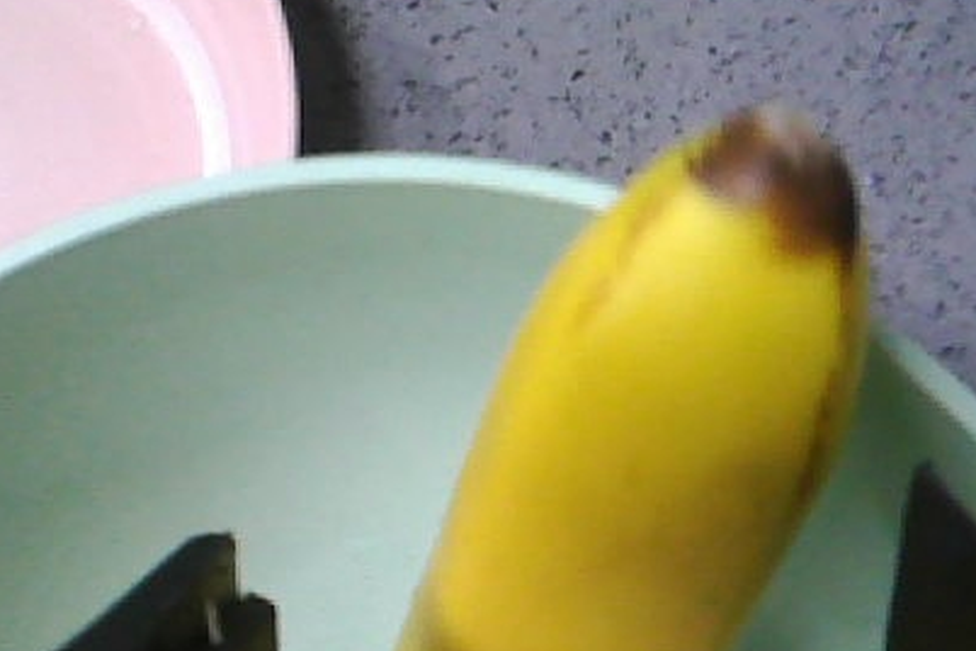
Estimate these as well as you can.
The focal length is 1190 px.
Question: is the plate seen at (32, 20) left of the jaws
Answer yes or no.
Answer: yes

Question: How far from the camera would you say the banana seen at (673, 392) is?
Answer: 0.103 m

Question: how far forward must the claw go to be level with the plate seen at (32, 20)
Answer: 0.175 m

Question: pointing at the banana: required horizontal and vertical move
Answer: 0.008 m to the right; 0.026 m up

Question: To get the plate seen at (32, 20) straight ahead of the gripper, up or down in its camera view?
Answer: up

